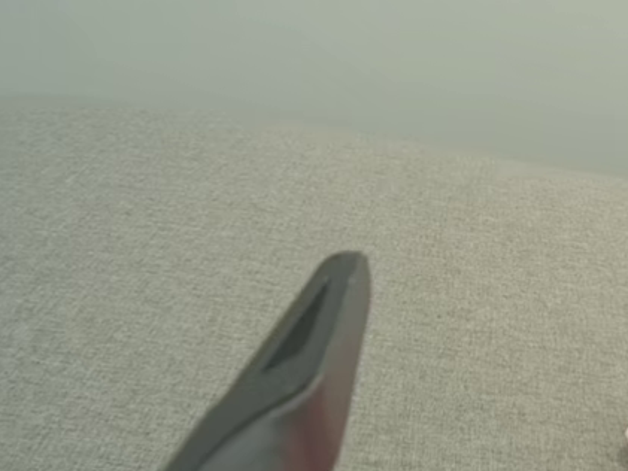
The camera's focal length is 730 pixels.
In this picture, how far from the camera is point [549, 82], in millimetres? 756
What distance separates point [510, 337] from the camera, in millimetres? 307
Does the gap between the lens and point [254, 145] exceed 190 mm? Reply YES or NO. YES
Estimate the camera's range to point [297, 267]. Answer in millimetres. 347
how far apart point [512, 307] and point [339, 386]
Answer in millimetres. 251
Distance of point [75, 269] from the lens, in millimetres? 346
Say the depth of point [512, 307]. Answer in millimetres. 324
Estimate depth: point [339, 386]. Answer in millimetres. 89
